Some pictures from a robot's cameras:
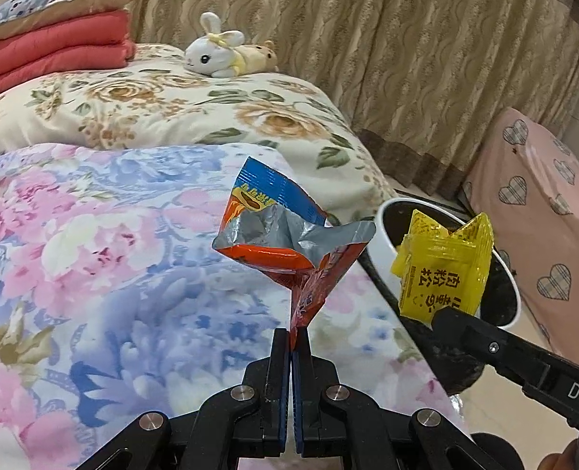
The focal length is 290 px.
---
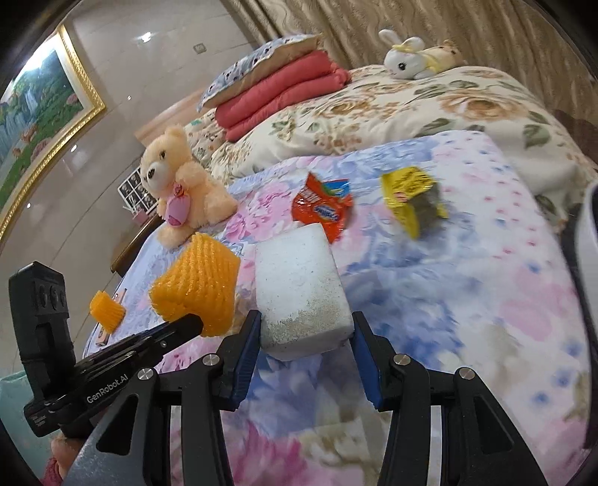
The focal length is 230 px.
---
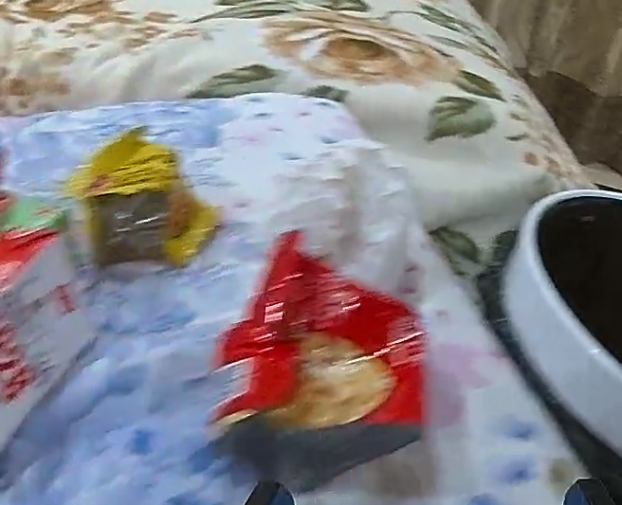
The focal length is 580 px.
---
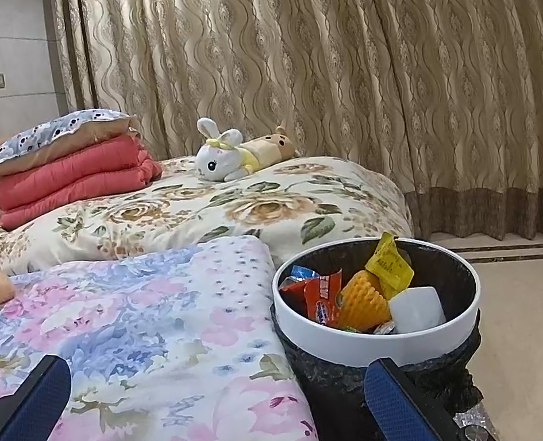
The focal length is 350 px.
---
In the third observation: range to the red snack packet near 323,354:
7.2 inches
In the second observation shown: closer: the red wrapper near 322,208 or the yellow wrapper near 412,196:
the yellow wrapper
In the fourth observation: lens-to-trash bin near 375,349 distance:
9.0 inches
